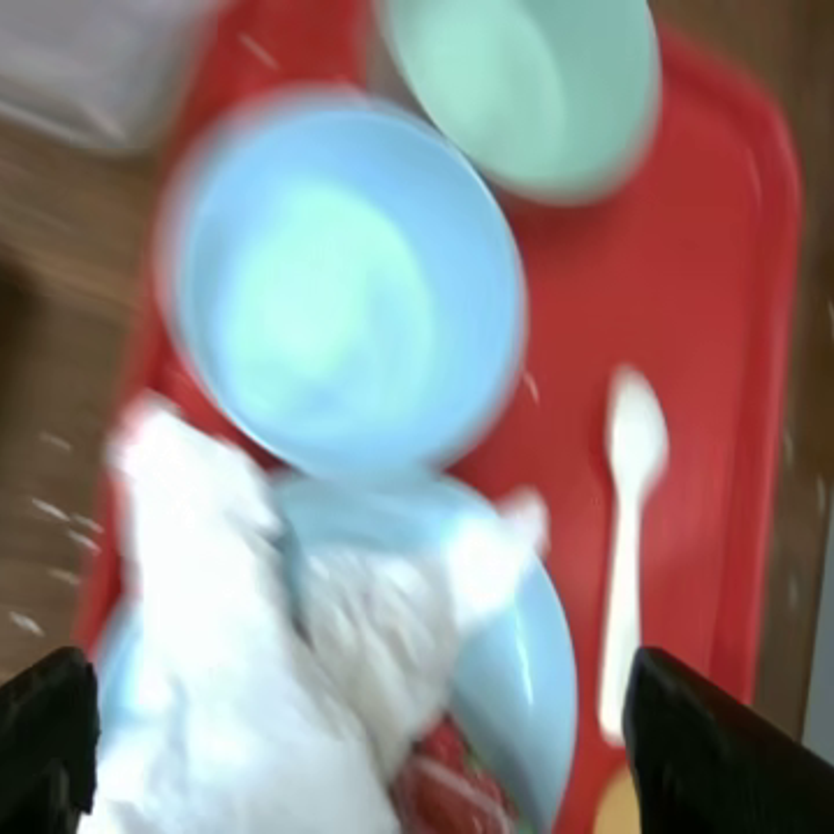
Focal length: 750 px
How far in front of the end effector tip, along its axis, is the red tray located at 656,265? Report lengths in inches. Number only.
10.8
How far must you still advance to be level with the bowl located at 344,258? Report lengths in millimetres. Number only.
206
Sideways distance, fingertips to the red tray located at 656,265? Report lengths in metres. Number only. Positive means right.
+0.135
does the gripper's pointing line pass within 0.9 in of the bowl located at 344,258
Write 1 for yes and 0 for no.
1
